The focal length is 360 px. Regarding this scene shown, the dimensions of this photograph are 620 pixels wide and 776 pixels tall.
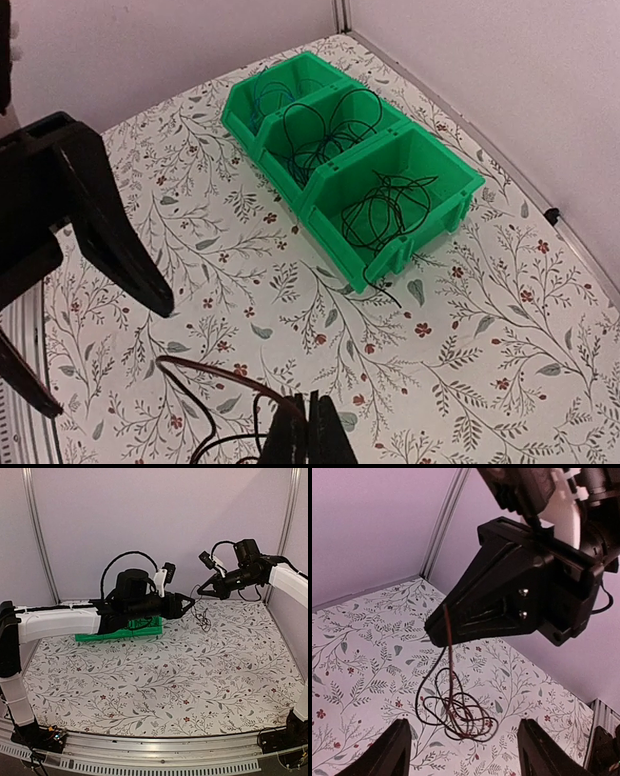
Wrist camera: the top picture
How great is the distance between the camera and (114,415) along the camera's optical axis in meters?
0.347

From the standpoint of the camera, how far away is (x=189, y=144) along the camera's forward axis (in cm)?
57.5

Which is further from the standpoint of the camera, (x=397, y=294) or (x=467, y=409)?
(x=397, y=294)

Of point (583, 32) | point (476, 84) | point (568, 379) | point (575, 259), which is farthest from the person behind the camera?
point (476, 84)

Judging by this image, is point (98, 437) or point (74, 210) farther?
point (98, 437)

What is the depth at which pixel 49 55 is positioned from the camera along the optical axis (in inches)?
20.45

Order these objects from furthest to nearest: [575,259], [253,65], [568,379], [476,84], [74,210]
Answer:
[253,65], [476,84], [575,259], [568,379], [74,210]

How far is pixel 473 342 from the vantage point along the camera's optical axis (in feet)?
1.135

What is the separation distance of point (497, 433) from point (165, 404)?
13.99 inches

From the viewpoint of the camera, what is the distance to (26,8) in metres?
0.424

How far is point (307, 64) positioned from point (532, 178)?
0.394 m

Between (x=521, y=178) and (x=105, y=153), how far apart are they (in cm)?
52.1

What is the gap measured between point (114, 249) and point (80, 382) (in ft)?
1.262

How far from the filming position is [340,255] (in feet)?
1.258

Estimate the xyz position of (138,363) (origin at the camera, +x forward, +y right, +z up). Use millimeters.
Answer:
(380, -206, -160)

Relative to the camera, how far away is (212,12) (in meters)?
0.620

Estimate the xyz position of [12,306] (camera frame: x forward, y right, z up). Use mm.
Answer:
(445, -490, -125)

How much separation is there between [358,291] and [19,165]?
32.5 centimetres

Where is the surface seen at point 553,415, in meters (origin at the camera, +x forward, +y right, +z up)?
(0.285, 0.257, -0.194)

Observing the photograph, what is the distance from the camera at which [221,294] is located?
0.417 meters

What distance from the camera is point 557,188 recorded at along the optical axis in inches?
16.21

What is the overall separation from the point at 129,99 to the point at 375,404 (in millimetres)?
746
